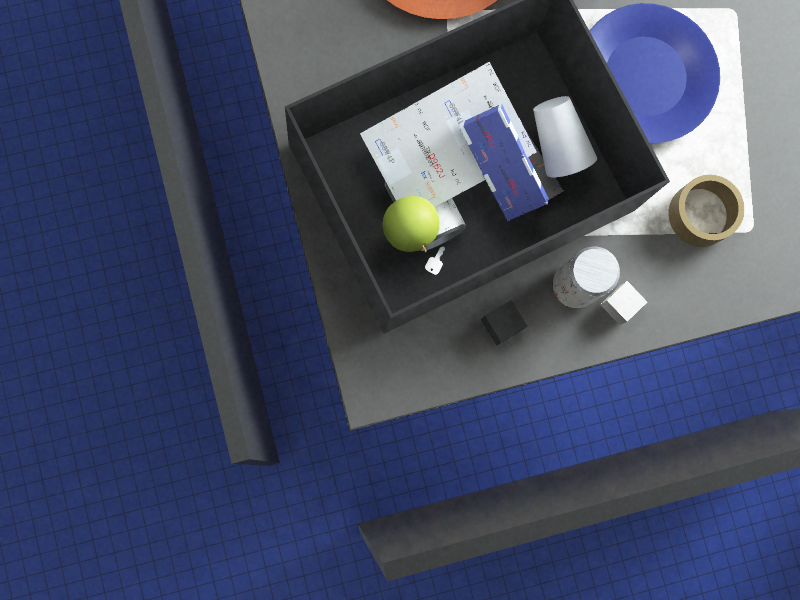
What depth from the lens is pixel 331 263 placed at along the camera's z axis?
1.595m

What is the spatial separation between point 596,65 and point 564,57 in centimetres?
10.5

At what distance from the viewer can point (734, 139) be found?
5.444ft

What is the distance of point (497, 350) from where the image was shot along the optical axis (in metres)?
1.592

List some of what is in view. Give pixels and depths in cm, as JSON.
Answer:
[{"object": "box", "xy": [504, 162], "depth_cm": 148.7}, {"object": "cube", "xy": [623, 303], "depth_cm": 157.3}]

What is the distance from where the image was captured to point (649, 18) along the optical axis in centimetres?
166.4

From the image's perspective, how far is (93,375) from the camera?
2.148m

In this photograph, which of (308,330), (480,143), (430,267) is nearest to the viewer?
(480,143)

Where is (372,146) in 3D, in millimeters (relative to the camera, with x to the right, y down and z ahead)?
(-36, -203, 1514)

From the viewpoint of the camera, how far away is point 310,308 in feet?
7.195

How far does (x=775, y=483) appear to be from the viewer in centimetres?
220.4

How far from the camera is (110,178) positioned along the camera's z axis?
2204 mm

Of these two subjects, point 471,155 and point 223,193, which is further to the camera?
point 223,193

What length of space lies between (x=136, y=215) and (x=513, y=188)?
0.955m

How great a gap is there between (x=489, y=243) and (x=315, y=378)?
2.207 feet

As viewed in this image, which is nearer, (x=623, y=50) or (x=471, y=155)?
(x=471, y=155)

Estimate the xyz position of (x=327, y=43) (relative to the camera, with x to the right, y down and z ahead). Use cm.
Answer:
(-10.4, -36.7, 164.1)

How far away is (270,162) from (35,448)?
696 mm
